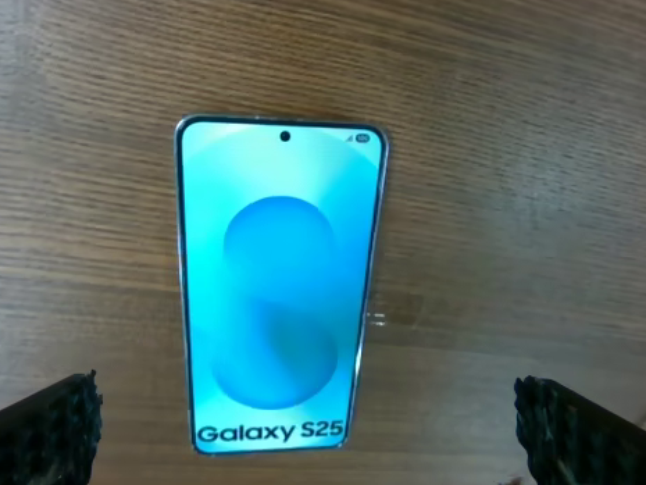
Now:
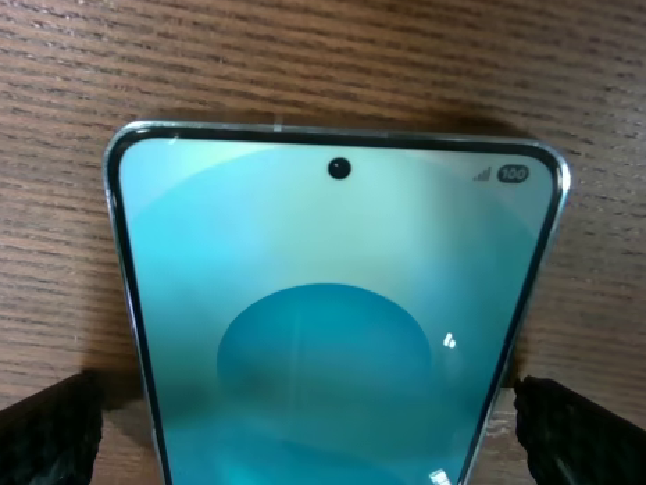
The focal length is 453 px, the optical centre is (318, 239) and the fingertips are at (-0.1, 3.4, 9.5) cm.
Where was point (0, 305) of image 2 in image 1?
[96, 221]
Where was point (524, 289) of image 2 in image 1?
[376, 200]
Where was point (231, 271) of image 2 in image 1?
[234, 190]
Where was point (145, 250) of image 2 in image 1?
[189, 180]
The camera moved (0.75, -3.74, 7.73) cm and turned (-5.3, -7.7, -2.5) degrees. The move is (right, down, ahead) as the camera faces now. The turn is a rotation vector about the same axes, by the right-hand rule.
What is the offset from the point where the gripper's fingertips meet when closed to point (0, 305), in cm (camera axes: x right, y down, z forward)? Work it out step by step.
Same point in image 1: (96, 221)
Lens distortion: small
With the camera's turn undone = (96, 221) rotated by (5.3, 7.7, 2.5) degrees = (168, 173)
Shift in x = 168 - 0 = 168 px
Pixels from centre = 168 - 318 = -150 px
Depth = (focal length × move right - pixels from centre × move ahead) / shift = (453 × 0.75 - (-150) × 7.73) / 168 = (339.75 - (-1159.5)) / 168 = 1499.25 / 168 = 8.9 cm
Right of the camera = (x - centre x) × depth / focal length = (0 - 318) × 8.9 / 453 = -6.2 cm
Down from the camera = (y - centre y) × depth / focal length = (305 - 239) × 8.9 / 453 = 1.3 cm
Offset = (right, down, depth) - fingertips = (-6.2, 1.3, 8.9) - (-0.1, 3.4, 9.5) = (-6.1, -2.1, -0.6) cm
Would the fingertips close on that exact spot? no
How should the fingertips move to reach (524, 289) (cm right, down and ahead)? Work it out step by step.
Same point in image 1: (376, 200)
Lens distortion: small
With the camera's turn undone = (376, 200) rotated by (5.3, 7.7, 2.5) degrees = (443, 160)
Shift in y = 160 - 289 = -129 px
Pixels from centre = 160 - 239 = -79 px
Depth = (focal length × move down - pixels from centre × move ahead) / shift = (453 × (-3.74) - (-79) × 7.73) / (-129) = (-1694.22 - (-610.67)) / (-129) = -1083.55 / (-129) = 8.4 cm
Right of the camera = (x - centre x) × depth / focal length = (524 - 318) × 8.4 / 453 = 3.8 cm
Down from the camera = (y - centre y) × depth / focal length = (289 - 239) × 8.4 / 453 = 0.9 cm
Offset = (right, down, depth) - fingertips = (3.8, 0.9, 8.4) - (-0.1, 3.4, 9.5) = (3.9, -2.5, -1.1) cm
Would the fingertips close on that exact spot? no
